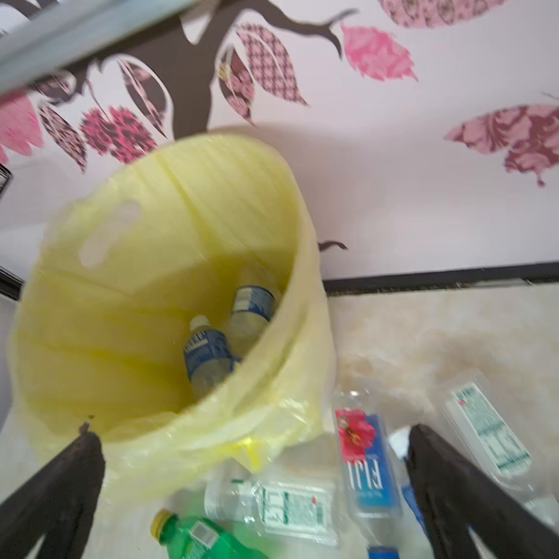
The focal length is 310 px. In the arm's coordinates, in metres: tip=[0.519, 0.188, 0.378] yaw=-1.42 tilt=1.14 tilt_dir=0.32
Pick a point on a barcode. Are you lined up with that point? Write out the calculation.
Barcode: pixel (203, 532)
Where the gripper would land if lowered straight down: (354, 494)
Error right in the image ~ -0.176 m
Error up in the image ~ -0.029 m
Image right, in the arm's axes = (cos(yaw), sin(yaw)) = (cos(-1.42), sin(-1.42)) = (0.150, -0.989)
Image up, in the arm's axes = (-sin(yaw), cos(yaw)) = (0.989, 0.150)
Move = error right * image right + error up * image up = -0.176 * (0.150, -0.989) + (-0.029) * (0.989, 0.150) = (-0.055, 0.170) m
Goal = tip + move = (0.519, 0.188) + (-0.055, 0.170) = (0.464, 0.358) m
Distance to move = sqrt((-0.055)**2 + 0.170**2) = 0.179 m
Lined up (within 0.02 m)? 0.179 >= 0.02, so no
